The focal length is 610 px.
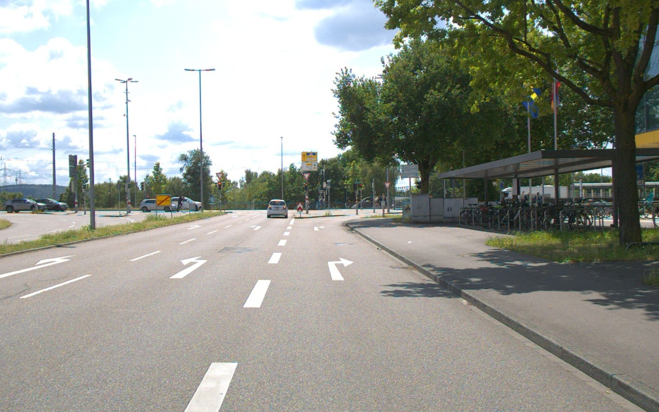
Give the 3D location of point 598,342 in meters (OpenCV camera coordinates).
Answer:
(2.76, 1.33, 6.33)

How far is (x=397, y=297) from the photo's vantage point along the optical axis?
32.7 feet

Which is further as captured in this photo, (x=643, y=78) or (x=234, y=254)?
(x=234, y=254)

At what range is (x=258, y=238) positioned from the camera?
24682 mm

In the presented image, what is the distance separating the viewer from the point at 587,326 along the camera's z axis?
7.08 meters

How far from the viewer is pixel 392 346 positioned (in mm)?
6592

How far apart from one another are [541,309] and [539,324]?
0.86 meters

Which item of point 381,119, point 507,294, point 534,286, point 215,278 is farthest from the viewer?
point 381,119

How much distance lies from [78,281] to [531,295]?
8045mm

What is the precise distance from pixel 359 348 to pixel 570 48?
36.1 feet

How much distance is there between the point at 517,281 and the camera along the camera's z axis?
10.9m

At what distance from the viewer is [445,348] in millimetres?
6546

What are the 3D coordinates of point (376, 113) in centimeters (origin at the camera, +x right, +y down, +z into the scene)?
(270, -513, 3554)

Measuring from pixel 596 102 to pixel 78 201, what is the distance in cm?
6491

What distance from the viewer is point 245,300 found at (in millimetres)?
9337

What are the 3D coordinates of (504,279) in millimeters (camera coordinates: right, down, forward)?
(3154, 1269, 11119)

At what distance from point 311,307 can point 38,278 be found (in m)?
6.18

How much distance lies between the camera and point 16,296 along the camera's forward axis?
9.74 metres

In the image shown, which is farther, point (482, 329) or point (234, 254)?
point (234, 254)

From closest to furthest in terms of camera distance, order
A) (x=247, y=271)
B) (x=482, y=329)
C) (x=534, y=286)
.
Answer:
1. (x=482, y=329)
2. (x=534, y=286)
3. (x=247, y=271)

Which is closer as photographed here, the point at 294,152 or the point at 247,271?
the point at 247,271

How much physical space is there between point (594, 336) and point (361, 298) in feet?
13.1

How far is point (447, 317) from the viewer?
27.5ft
